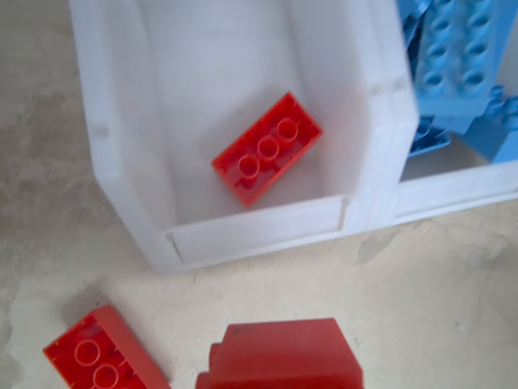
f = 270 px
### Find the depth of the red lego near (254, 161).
I'd say 6.4 inches.

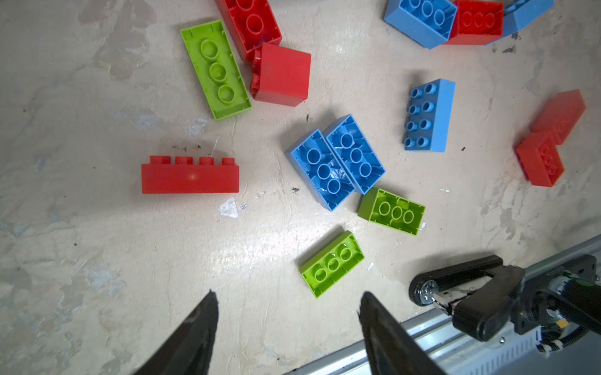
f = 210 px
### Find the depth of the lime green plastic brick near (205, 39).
I'd say 6.3 inches.

